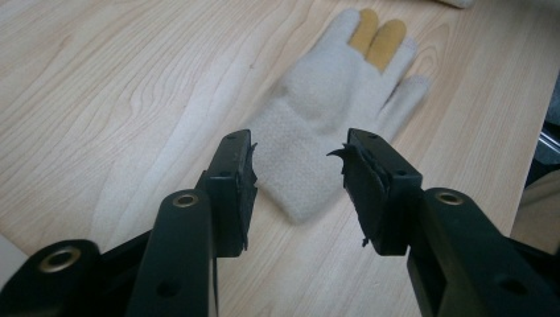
For the surface at (424, 175) versus the surface at (309, 266), the deeper object is the surface at (424, 175).
For the surface at (68, 105) versus the surface at (373, 160), closer to the camera is the surface at (373, 160).
Measured from the camera, the surface at (429, 300) is 7 cm away.
